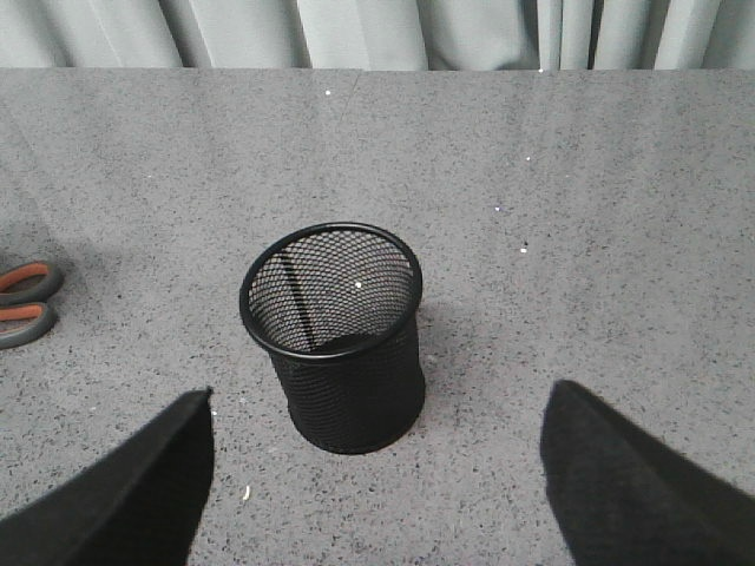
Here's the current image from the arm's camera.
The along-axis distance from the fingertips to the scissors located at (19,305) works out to 28.5 cm.
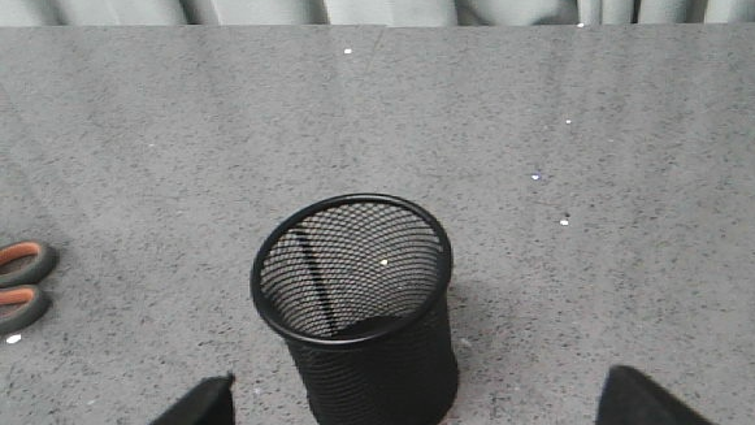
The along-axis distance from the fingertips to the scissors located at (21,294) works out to 27.3 cm.
